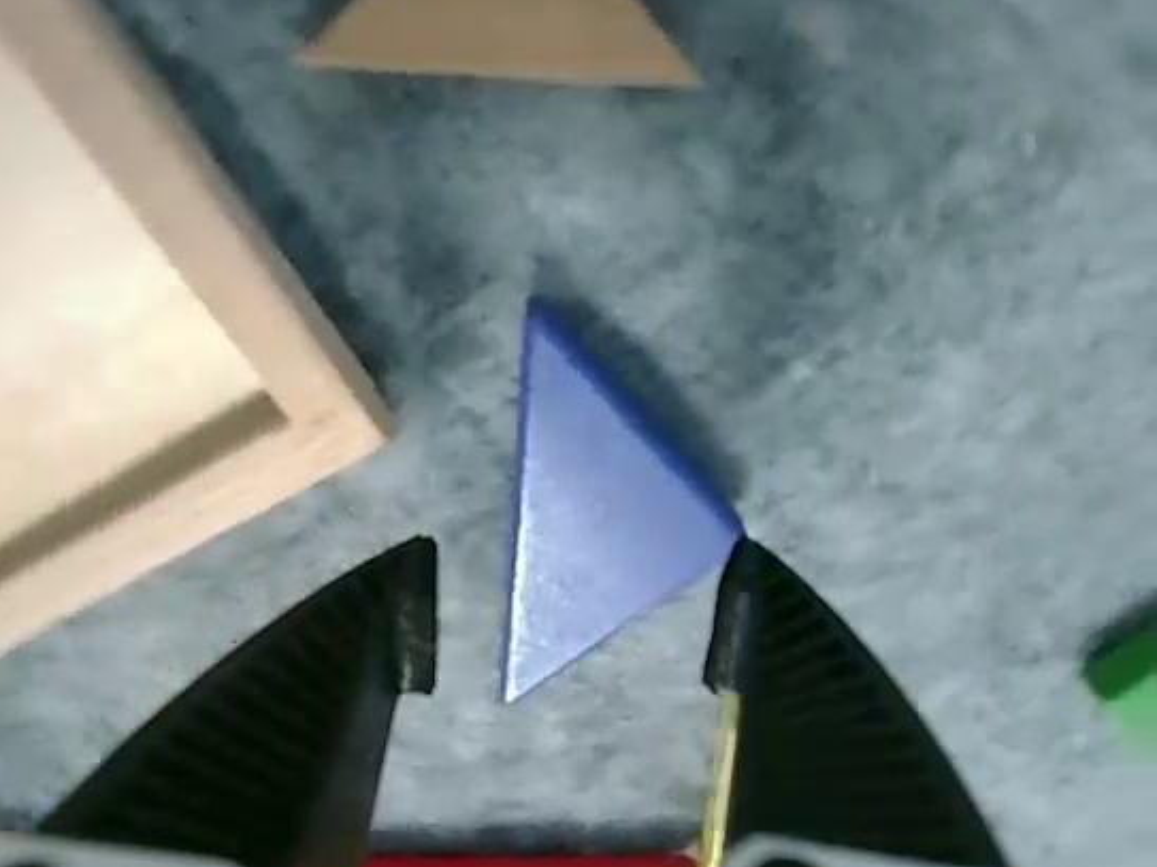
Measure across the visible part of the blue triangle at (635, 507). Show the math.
Real size ≈ 3.2 cm
Edge pixels: (514, 500), (735, 513)
Size in the image = √((735 - 514)² + (513 - 500)²) = 221 px
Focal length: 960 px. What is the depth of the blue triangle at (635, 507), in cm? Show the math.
Depth = focal length × real size / size in the image = 960 × 3.2 / 221 = 13.9 cm
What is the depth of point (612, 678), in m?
0.162
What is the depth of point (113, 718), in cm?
16.7
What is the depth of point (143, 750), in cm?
8.5
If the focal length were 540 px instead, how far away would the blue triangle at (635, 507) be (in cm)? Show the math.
Depth = focal length × real size / size in the image = 540 × 3.2 / 221 = 7.8 cm
